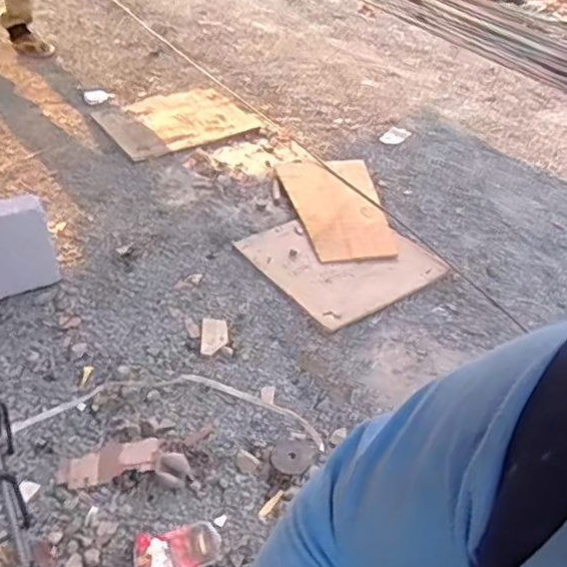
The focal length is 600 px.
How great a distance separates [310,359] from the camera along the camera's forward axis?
123.3cm

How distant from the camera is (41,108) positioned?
207.1 cm

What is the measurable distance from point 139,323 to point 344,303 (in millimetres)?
445

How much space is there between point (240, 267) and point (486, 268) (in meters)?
0.613

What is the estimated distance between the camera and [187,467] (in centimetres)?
103.2

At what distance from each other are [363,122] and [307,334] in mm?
1127

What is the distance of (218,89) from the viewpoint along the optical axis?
2.270 m

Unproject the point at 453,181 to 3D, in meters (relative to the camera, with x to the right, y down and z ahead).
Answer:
(0.534, -0.320, 1.827)

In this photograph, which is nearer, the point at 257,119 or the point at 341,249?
the point at 341,249

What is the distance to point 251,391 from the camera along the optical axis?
117.5 cm

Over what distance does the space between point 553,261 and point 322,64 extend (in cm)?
148.7

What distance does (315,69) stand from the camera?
8.260ft

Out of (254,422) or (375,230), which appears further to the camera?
(375,230)

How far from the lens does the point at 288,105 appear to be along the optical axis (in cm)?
220.8

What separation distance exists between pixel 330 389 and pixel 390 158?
1039 mm

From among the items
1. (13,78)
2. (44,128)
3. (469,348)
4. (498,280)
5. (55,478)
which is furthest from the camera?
(13,78)

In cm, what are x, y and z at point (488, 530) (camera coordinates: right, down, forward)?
(8.1, 9.7, 23.2)

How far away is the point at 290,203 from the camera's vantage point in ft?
5.483

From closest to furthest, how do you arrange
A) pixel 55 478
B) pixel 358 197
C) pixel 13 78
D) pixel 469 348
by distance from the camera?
1. pixel 55 478
2. pixel 469 348
3. pixel 358 197
4. pixel 13 78

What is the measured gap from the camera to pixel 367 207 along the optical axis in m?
1.628

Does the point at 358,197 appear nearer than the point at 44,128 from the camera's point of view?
Yes

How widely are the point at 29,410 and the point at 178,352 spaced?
28.3 centimetres

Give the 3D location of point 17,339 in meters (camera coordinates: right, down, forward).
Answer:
(-0.533, 0.110, 1.259)
